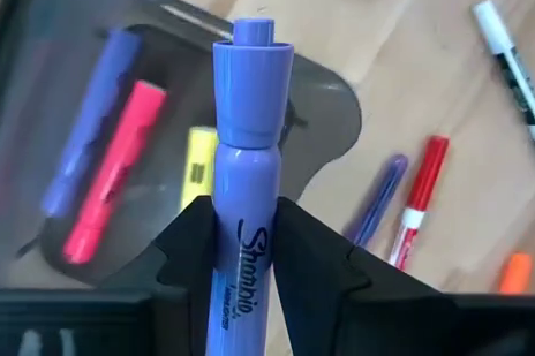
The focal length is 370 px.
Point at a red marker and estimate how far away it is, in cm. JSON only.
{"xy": [145, 101], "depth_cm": 20.9}
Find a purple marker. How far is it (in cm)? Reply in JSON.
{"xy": [253, 61], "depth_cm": 8.0}
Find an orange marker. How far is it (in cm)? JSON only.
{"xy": [517, 273], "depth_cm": 23.6}
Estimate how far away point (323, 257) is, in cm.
7.0
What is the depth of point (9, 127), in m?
0.231
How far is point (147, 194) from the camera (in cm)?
23.7
